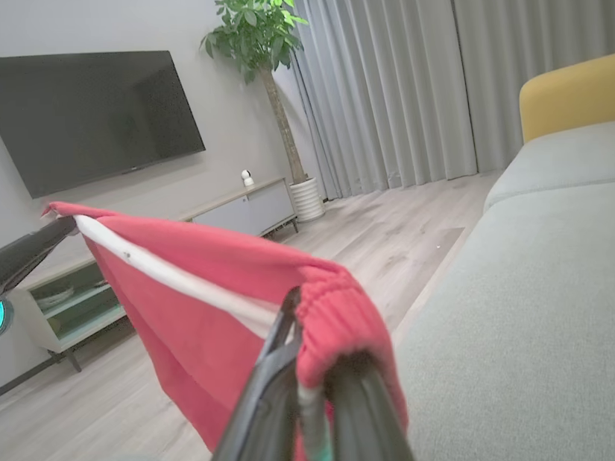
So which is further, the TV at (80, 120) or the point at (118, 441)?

the TV at (80, 120)

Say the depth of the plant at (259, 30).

3.14 meters

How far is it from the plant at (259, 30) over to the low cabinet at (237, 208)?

1.53 meters

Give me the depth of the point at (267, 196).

3.00 meters

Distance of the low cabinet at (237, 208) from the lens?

2.73 meters

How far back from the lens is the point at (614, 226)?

0.78 meters

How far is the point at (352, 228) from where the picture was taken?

2.86 meters

